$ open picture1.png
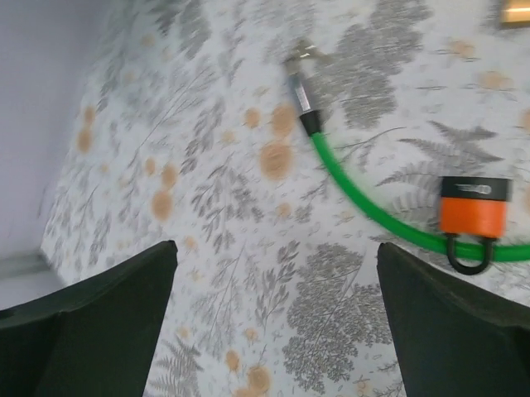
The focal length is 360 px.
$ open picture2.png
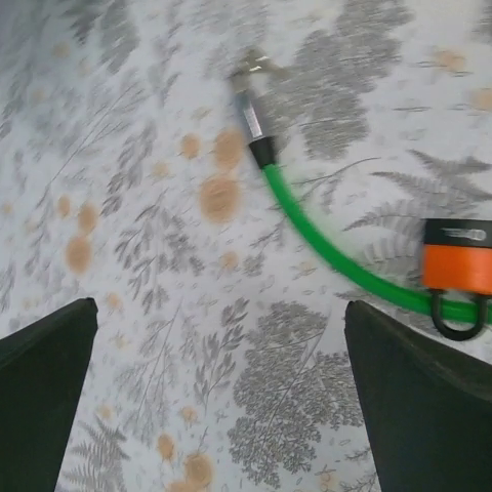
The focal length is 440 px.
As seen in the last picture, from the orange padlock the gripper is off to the left.
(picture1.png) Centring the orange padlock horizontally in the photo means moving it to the left.
